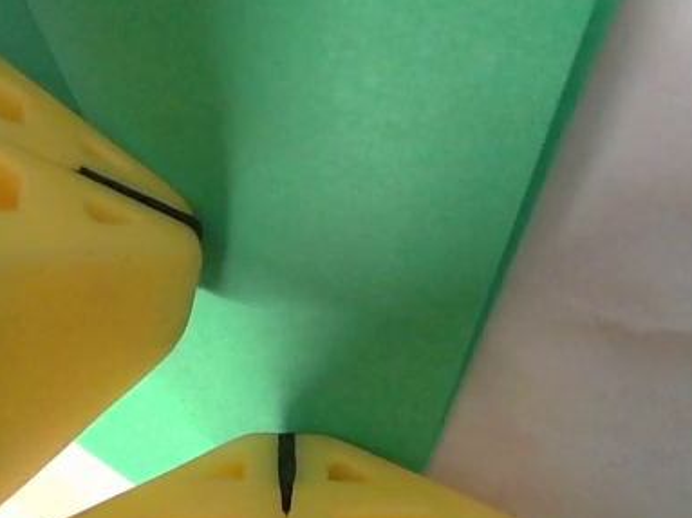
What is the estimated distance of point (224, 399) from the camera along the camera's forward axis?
0.097 meters

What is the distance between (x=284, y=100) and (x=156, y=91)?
19 millimetres

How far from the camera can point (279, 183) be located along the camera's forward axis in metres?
0.079

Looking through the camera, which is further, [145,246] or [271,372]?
[271,372]

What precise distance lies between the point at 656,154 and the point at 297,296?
41 millimetres

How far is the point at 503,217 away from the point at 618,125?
1.3cm

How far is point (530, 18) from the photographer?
0.205 feet

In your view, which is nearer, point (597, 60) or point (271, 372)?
point (597, 60)

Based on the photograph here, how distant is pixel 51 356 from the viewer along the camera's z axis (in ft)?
0.205

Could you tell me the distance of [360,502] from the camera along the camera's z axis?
75 mm

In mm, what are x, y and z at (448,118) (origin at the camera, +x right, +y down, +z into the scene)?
(10, -13, 68)

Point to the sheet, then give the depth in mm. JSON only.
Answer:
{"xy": [340, 89], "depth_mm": 71}

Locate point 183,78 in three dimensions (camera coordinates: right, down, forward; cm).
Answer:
(-1.9, -2.1, 8.1)

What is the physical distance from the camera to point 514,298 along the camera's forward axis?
7.6 centimetres

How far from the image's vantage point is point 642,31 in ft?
0.207

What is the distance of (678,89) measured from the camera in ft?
0.209

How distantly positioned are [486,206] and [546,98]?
0.012 m
